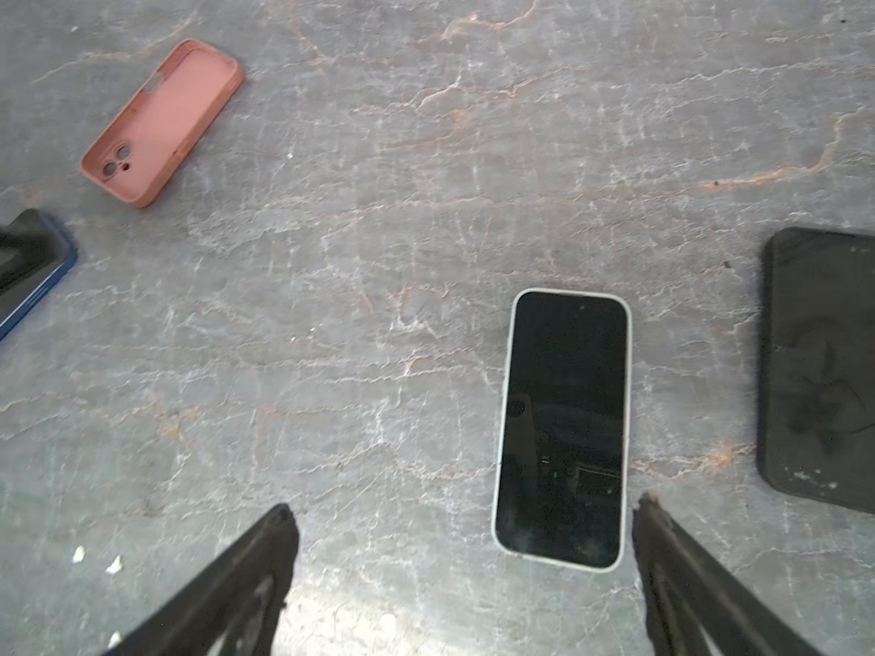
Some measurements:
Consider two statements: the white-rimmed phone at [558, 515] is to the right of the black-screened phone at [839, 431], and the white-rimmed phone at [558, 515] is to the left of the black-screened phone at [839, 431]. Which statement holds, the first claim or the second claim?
The second claim
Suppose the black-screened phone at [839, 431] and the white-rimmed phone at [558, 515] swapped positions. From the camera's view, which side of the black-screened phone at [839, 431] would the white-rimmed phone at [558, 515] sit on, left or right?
Right
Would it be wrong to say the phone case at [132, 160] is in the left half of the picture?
No
